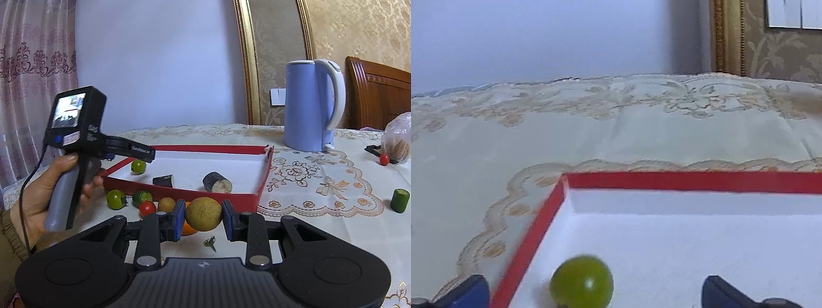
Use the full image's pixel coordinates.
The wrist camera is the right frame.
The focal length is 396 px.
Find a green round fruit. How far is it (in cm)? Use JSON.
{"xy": [581, 286], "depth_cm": 20.0}
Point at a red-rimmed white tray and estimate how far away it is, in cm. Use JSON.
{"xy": [740, 181], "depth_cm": 26.9}
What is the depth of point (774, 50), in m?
0.793
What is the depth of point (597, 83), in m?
0.611
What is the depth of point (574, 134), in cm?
44.7
